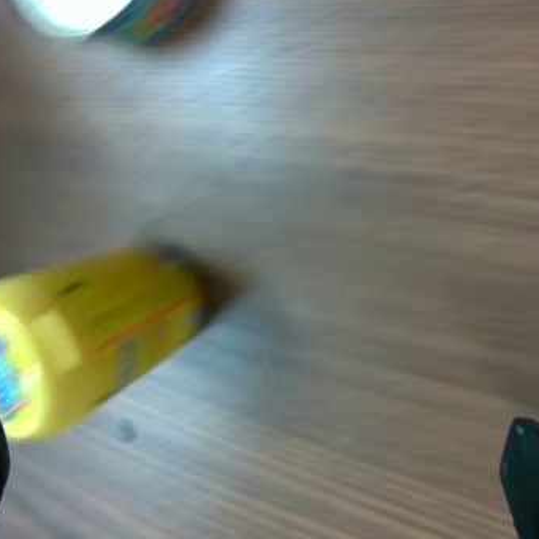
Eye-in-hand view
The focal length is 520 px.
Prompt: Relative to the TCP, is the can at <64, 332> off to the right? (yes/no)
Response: no

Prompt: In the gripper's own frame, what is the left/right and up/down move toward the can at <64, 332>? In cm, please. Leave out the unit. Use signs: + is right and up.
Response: [-6.4, -2.4]

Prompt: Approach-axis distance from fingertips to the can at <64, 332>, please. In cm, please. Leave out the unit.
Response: 7.2

